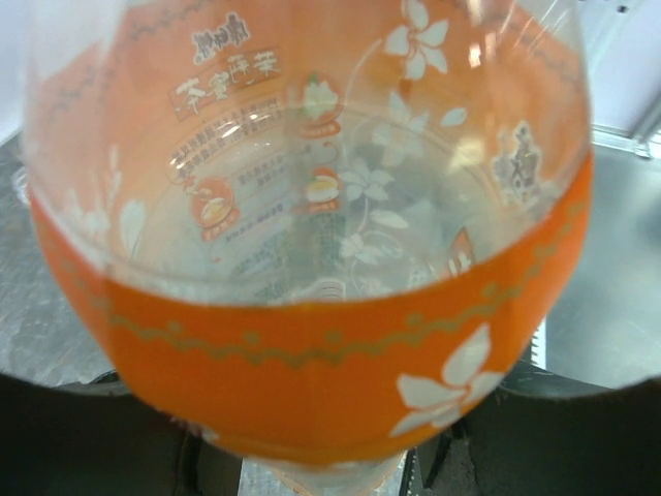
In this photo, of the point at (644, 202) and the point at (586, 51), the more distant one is the point at (644, 202).
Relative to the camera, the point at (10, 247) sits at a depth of 52.3 cm.
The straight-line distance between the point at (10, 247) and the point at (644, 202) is 92.1 cm.
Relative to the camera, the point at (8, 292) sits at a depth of 48.3 cm.
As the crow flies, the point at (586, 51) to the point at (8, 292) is 68.2 cm.
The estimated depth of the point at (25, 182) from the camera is 59.1 cm.
